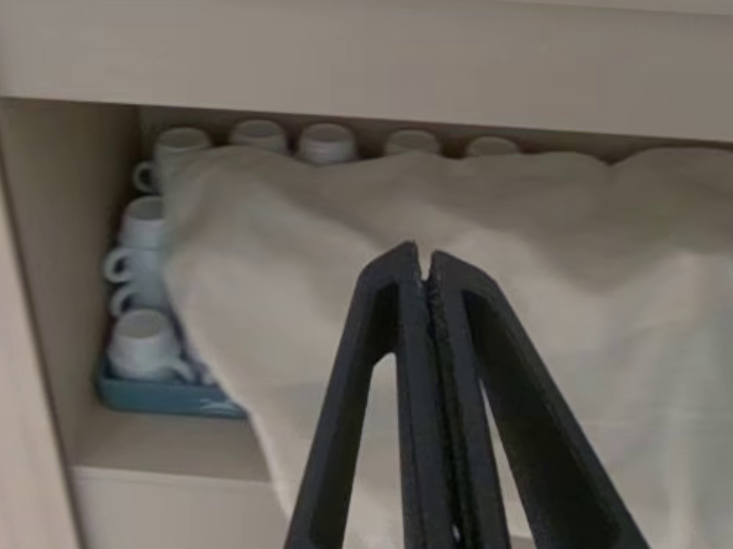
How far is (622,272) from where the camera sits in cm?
87.5

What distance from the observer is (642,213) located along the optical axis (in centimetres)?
93.1

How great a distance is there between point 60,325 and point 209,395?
175mm

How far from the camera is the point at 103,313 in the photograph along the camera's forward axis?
983 mm

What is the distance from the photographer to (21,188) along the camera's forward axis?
2.460 ft

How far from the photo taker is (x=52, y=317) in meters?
0.842

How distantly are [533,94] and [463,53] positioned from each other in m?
0.058

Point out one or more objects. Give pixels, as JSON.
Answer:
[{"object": "cloth-covered shelf", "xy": [561, 339]}]

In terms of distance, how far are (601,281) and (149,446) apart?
46.4 centimetres

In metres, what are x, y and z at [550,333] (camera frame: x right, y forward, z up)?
(0.169, 0.885, -0.055)

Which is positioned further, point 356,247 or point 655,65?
point 356,247

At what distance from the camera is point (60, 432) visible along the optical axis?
2.887ft

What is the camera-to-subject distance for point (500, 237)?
885 mm

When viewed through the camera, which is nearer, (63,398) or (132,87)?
(132,87)

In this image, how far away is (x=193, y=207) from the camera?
949 millimetres

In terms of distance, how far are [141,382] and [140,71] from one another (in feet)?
1.264

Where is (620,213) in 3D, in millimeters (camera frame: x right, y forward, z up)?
(246, 937, 59)
